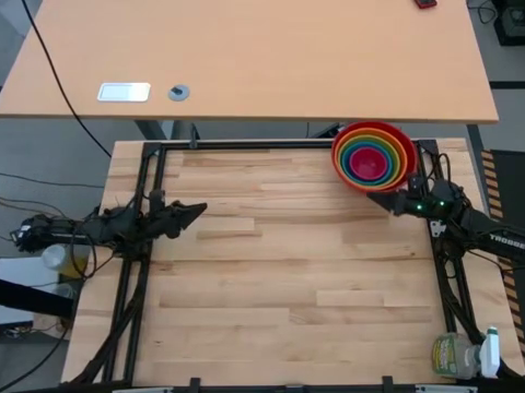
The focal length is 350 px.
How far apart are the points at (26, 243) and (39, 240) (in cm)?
3.2
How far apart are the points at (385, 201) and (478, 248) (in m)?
0.27
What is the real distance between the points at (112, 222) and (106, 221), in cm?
1.5
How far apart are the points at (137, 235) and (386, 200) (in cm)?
63.9
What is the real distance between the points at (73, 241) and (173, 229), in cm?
32.8
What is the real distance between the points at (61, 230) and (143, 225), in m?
0.21
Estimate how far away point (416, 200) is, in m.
0.90
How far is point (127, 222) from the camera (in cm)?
78.0
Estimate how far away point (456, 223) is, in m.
0.85
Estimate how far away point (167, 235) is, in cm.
79.7
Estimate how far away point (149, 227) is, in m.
0.85
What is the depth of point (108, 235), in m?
0.83
